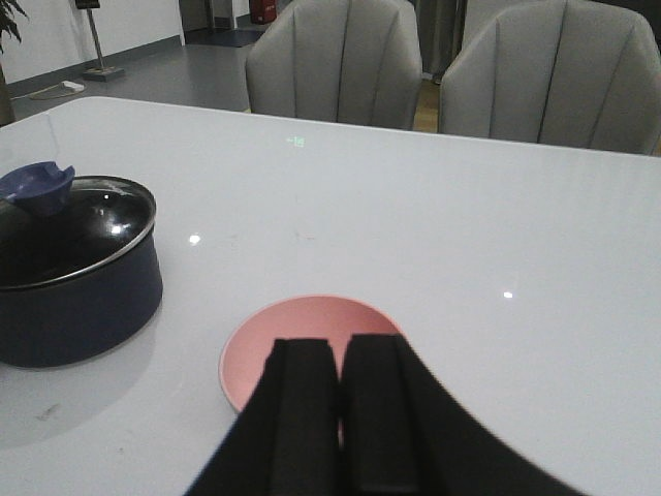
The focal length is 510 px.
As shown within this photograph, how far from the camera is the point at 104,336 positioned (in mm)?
431

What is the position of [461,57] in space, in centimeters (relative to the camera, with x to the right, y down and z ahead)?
(31.2, -41.7, 119.5)

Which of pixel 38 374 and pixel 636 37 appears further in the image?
pixel 636 37

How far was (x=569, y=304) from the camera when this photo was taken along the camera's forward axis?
1.625 feet

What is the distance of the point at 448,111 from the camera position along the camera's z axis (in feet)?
3.960

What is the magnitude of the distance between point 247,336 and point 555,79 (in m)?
1.101

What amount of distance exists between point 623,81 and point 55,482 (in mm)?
1222

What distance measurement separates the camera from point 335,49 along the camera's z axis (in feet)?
4.573

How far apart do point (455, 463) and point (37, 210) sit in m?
0.429

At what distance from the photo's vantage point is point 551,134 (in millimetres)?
1233

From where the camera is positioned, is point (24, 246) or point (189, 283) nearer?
point (24, 246)

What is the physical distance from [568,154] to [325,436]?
2.718 feet

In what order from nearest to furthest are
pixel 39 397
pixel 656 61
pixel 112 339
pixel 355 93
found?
pixel 39 397
pixel 112 339
pixel 656 61
pixel 355 93

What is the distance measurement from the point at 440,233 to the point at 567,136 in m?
0.775

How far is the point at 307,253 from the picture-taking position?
1.889 ft

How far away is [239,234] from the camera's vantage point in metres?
0.612

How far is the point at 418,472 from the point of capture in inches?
3.01

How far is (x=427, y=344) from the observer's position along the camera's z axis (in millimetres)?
451

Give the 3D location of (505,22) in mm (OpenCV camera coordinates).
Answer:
(415, -498, 1195)

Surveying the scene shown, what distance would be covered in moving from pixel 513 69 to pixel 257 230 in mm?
882

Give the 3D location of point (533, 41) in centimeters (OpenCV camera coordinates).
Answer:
(48.0, -45.2, 119.5)

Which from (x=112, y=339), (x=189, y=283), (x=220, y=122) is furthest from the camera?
(x=220, y=122)

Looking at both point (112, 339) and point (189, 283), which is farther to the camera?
point (189, 283)
